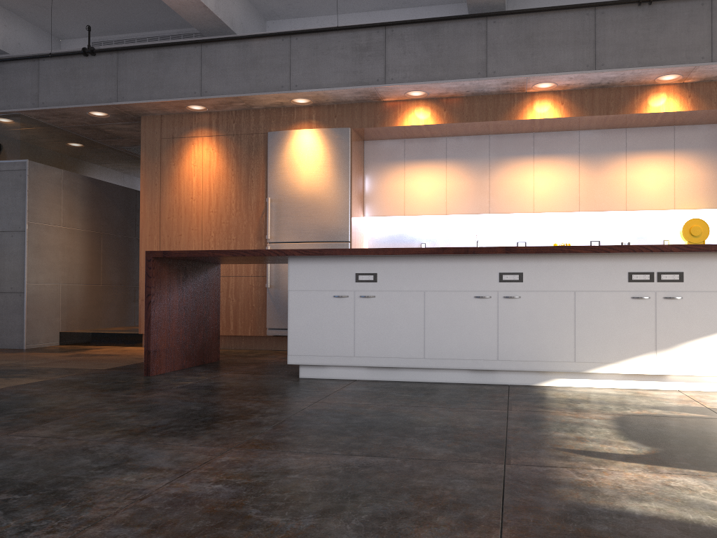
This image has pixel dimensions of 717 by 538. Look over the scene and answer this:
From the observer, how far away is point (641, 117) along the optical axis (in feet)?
20.7

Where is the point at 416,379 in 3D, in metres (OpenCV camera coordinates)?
(0.23, 0.70, 4.50)

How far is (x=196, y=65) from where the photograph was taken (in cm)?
662

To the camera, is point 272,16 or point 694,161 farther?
point 272,16

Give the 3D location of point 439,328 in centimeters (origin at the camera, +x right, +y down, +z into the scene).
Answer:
(39, 33, 441)

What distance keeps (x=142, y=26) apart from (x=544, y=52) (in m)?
5.03

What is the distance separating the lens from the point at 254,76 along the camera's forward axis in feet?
21.3

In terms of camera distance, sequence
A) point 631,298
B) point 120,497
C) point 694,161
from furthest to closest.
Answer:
point 694,161
point 631,298
point 120,497

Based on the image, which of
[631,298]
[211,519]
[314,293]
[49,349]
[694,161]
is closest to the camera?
[211,519]

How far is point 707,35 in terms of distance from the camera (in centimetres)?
559

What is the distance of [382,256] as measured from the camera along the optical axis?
4.50 meters

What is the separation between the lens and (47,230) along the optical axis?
7.34 m

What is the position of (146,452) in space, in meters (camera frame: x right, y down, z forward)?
(-0.95, 0.68, 2.48)

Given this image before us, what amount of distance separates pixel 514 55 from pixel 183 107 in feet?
12.0

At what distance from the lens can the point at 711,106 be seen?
6.03 metres

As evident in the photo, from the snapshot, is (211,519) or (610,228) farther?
(610,228)

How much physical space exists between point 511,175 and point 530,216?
0.54 metres

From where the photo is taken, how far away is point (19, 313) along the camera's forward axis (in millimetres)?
7012

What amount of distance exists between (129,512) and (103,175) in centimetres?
785

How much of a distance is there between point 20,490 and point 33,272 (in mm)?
5916

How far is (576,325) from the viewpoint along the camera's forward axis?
166 inches

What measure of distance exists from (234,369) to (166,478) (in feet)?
10.1

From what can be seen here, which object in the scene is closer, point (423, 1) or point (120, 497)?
point (120, 497)
